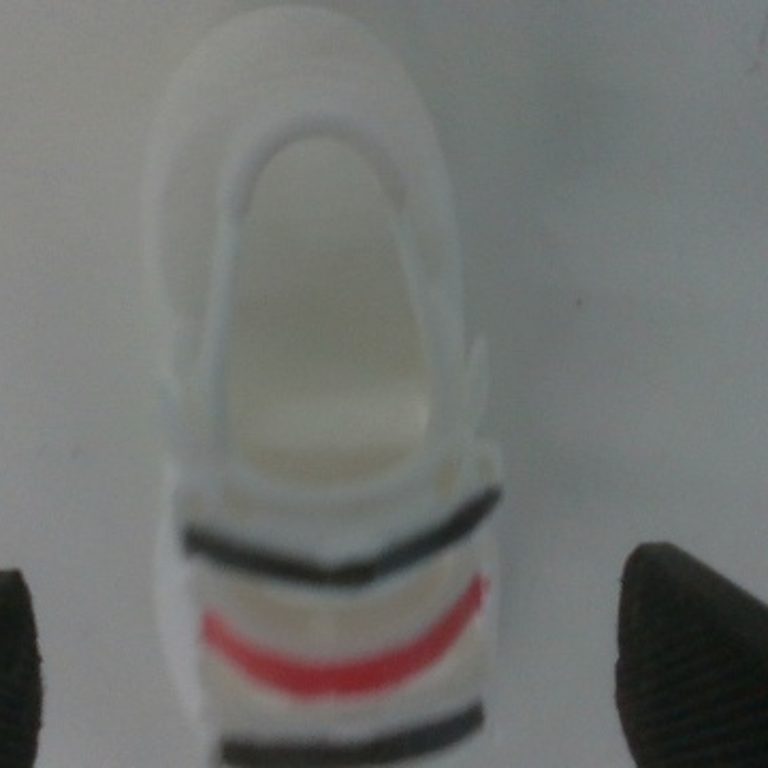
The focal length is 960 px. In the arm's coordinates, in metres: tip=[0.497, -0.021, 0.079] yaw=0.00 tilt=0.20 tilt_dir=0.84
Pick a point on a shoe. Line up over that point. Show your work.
Shoe: pixel (327, 562)
Where the gripper would land: (287, 496)
Error right in the image ≈ 0.006 m
Error up in the image ≈ -0.013 m
Image right, in the arm's axes = (cos(yaw), sin(yaw)) = (cos(0.00), sin(0.00)) = (1.000, 0.000)
Image up, in the arm's axes = (-sin(yaw), cos(yaw)) = (0.000, 1.000)
Move = error right · image right + error up · image up = 0.006 · (1.000, 0.000) + (-0.013) · (0.000, 1.000) = (0.006, -0.013) m
Goal = tip + move = (0.497, -0.021) + (0.006, -0.013) = (0.503, -0.034) m
Length of the move = √(0.006² + (-0.013)²) = 0.014 m
Already lined up (within 0.02 m)? 0.014 < 0.02, so yes
